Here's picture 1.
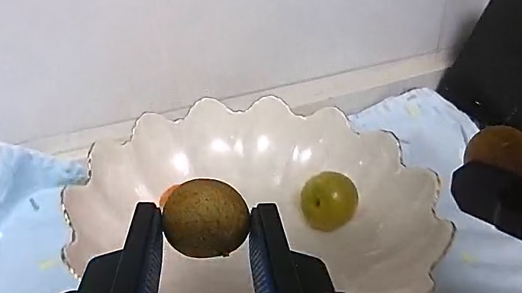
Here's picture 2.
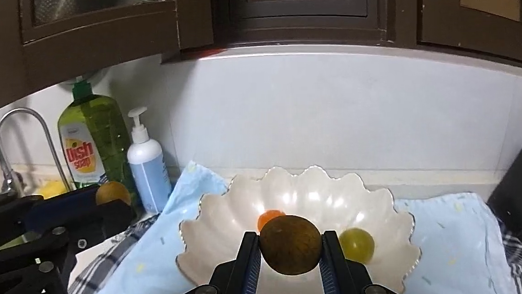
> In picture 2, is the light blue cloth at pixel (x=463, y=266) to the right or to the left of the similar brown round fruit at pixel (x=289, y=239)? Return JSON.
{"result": "right"}
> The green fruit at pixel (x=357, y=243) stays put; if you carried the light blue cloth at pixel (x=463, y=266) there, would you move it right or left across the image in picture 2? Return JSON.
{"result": "left"}
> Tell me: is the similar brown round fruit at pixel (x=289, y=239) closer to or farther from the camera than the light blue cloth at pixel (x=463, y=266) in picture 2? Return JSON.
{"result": "closer"}
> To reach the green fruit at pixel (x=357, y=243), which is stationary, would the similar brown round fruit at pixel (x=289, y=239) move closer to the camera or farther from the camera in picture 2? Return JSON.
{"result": "farther"}
